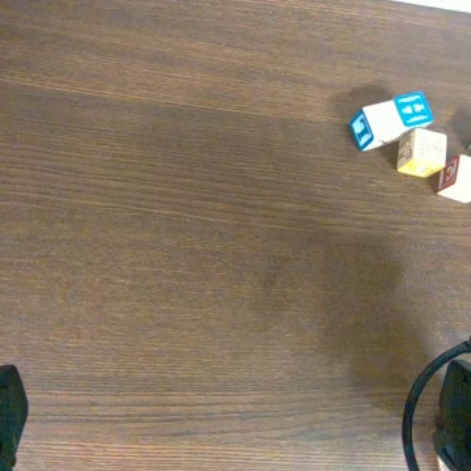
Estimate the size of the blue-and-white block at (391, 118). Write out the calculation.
Real size ~ 7.0 cm
Edge pixels: (353, 134), (427, 104)
Size in the image = sqrt((427 - 353)**2 + (134 - 104)**2) = 80 px
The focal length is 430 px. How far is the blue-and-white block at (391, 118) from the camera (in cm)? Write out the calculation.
Distance = focal length * real size / size in the image = 430 * 7.0 / 80 = 37.6 cm
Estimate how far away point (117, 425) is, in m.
0.317
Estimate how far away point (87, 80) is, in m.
0.374
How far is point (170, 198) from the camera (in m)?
0.361
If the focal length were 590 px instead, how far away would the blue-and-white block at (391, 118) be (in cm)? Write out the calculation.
Distance = focal length * real size / size in the image = 590 * 7.0 / 80 = 51.6 cm
